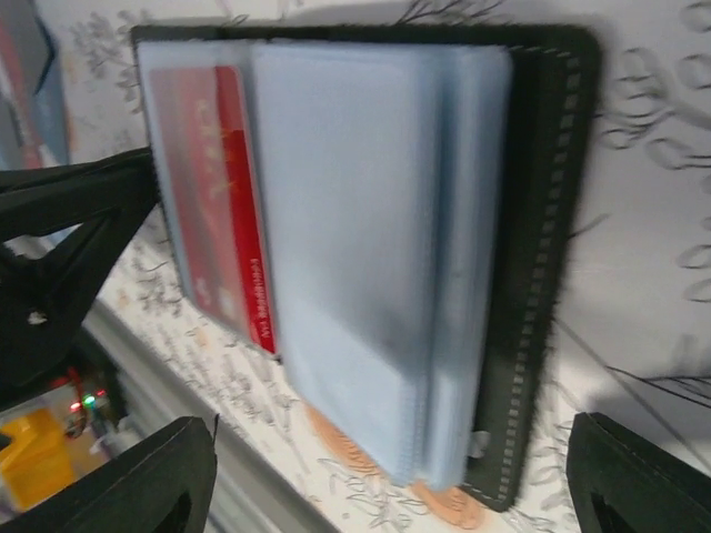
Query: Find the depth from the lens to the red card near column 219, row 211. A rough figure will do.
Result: About 15 cm
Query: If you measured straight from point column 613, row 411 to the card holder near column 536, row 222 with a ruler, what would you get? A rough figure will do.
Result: About 4 cm
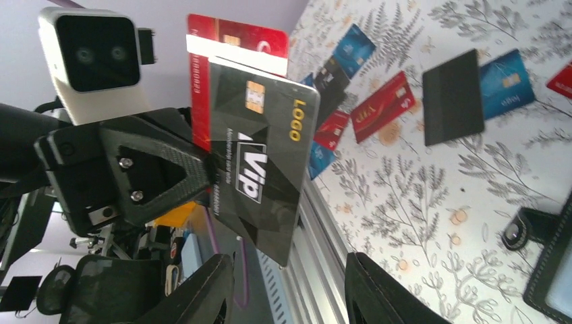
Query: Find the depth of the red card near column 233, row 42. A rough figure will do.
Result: About 11 cm
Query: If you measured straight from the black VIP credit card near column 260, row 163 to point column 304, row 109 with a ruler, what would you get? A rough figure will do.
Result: About 3 cm
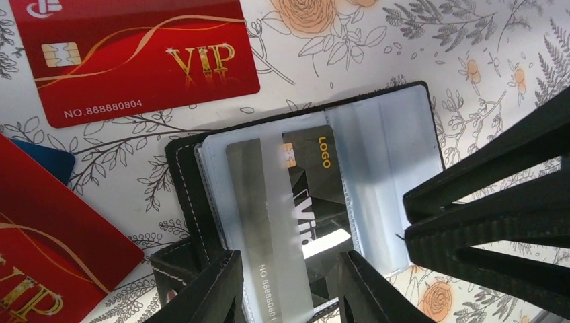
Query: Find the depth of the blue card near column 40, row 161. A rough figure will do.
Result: About 10 cm
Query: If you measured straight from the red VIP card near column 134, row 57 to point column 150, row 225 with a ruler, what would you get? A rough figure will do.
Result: About 7 cm
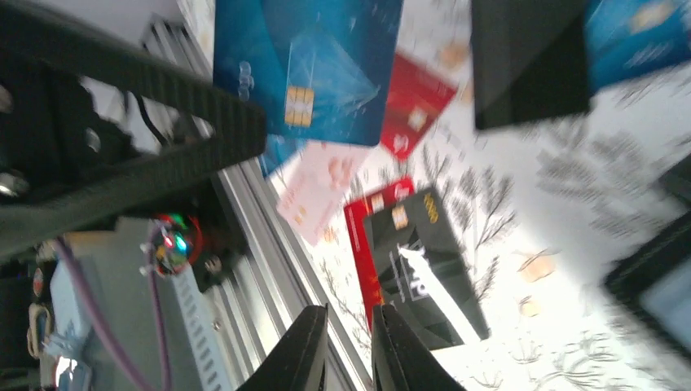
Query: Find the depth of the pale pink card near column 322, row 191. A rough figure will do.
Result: About 25 cm
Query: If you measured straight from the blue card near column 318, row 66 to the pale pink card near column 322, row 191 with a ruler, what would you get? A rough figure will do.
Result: About 15 cm
